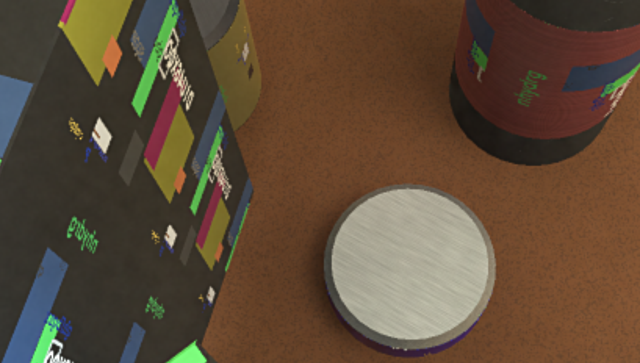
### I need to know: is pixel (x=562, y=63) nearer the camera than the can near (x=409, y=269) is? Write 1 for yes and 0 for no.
1

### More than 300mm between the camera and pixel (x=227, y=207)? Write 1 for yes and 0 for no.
1

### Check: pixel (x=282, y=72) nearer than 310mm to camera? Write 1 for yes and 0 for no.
0

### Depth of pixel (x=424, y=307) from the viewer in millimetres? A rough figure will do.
It's 482mm away.

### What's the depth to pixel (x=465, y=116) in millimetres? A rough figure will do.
Pixel (x=465, y=116) sits about 531mm away.

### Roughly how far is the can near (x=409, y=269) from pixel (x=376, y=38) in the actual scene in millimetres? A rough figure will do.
Roughly 151mm.

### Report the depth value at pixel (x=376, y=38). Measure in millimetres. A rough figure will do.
It's roughly 570mm from the lens.

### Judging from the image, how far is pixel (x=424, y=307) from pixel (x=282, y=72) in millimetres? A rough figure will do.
Around 166mm, point to point.

